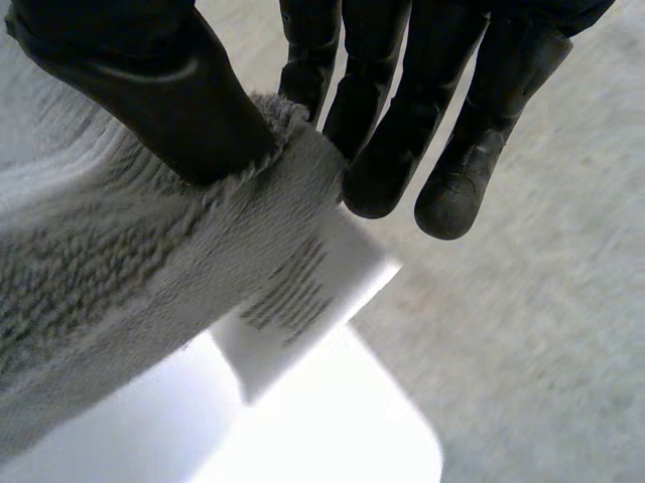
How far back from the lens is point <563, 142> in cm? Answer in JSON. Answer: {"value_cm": 53.4}
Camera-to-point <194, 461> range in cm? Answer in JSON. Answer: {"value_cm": 35.7}
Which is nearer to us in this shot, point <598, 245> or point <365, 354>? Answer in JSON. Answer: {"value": "point <598, 245>"}
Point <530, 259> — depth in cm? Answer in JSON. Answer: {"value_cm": 57.7}
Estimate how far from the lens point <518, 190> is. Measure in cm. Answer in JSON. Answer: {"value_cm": 56.7}
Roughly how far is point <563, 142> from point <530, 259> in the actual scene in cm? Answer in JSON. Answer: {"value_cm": 16.8}
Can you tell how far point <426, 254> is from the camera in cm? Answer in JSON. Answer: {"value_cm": 63.7}
